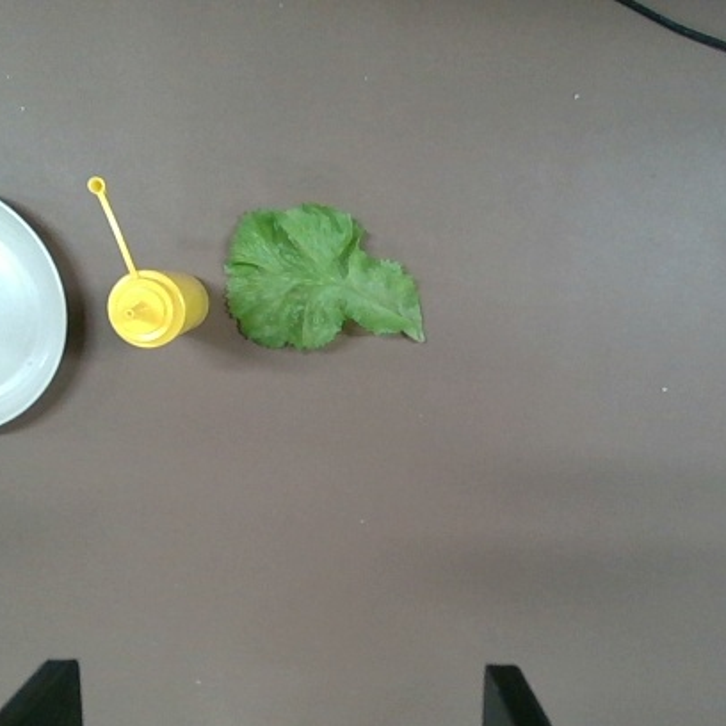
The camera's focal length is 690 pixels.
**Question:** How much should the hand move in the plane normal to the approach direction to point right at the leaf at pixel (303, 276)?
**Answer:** left 1.0 centimetres / up 13.6 centimetres

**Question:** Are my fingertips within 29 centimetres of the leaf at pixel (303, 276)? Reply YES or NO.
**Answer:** NO

